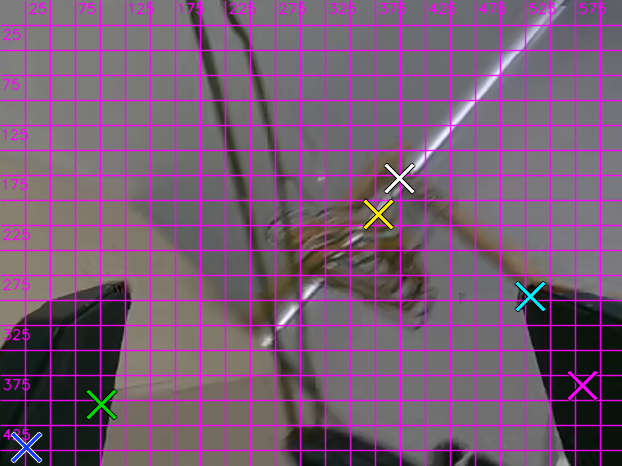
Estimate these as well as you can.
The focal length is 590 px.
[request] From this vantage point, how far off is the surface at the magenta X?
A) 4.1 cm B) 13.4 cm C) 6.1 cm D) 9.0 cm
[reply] D
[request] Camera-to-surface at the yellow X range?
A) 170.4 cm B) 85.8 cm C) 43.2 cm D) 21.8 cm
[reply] B
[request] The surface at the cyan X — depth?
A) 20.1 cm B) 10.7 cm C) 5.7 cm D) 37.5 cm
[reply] B
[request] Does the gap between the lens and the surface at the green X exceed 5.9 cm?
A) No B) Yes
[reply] B
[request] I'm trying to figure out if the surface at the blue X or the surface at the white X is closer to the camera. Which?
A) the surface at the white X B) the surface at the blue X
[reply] B
